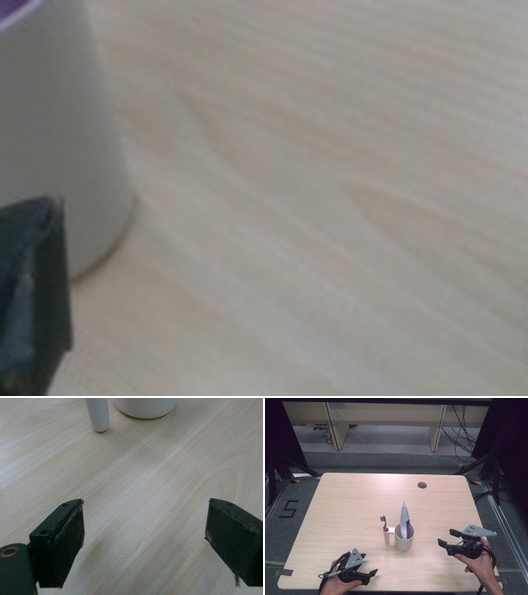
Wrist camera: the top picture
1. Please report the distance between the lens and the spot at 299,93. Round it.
about 11 in
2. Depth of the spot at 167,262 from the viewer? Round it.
about 9 in
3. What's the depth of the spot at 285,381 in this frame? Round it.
about 8 in
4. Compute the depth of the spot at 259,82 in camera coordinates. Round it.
about 12 in
